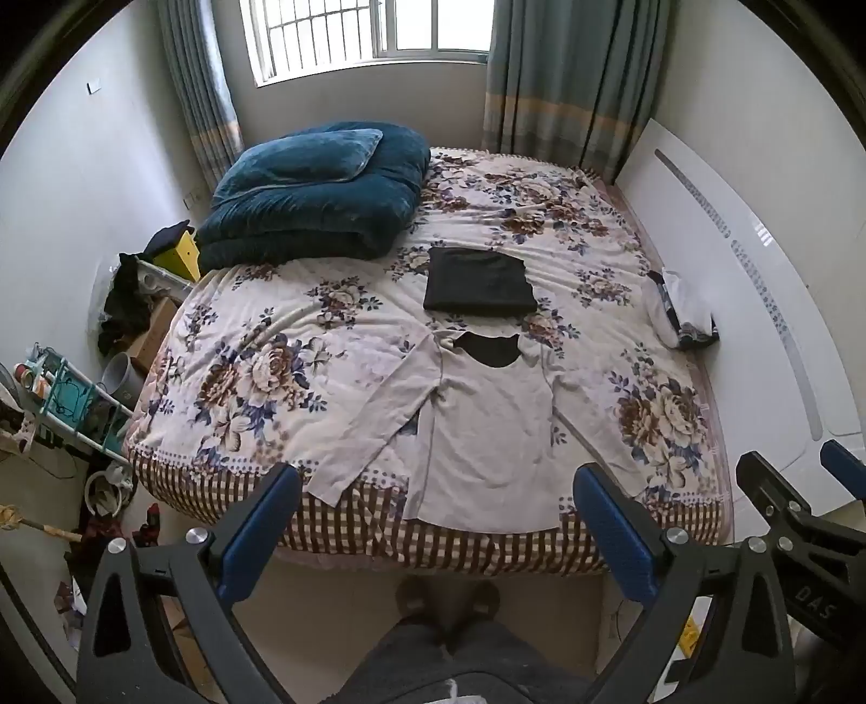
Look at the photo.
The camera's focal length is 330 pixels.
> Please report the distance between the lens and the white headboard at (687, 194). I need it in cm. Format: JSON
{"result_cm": 92.3}
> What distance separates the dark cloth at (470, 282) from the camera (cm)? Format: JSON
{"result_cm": 94.7}
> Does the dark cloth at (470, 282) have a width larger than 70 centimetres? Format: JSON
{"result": false}
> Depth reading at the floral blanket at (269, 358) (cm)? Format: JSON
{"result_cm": 83.2}
